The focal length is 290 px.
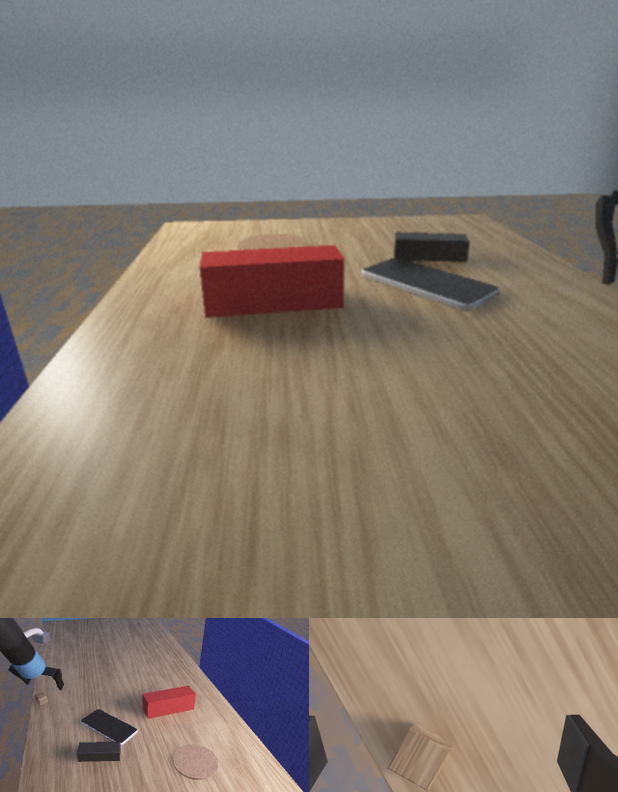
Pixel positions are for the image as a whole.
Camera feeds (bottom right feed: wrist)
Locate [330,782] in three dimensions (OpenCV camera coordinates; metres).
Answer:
(-0.470, 0.272, 1.016)

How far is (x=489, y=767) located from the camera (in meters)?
0.18

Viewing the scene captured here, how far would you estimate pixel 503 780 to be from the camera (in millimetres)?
178

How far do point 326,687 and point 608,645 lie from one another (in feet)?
3.29

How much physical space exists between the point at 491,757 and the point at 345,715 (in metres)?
0.94

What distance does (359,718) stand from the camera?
176mm

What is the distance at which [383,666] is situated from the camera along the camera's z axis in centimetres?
17.5

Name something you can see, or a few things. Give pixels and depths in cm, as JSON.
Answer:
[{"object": "cube", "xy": [420, 757], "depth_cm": 15.2}]

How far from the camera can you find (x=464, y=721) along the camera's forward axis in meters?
0.18

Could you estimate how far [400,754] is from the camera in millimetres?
152

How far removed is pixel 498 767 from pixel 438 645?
3.20 inches

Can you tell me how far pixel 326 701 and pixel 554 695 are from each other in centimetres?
98.5

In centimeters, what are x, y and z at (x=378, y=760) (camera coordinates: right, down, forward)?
(-5.2, 3.4, 17.7)

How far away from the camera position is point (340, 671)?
0.575 feet

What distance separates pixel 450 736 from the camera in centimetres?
17.7
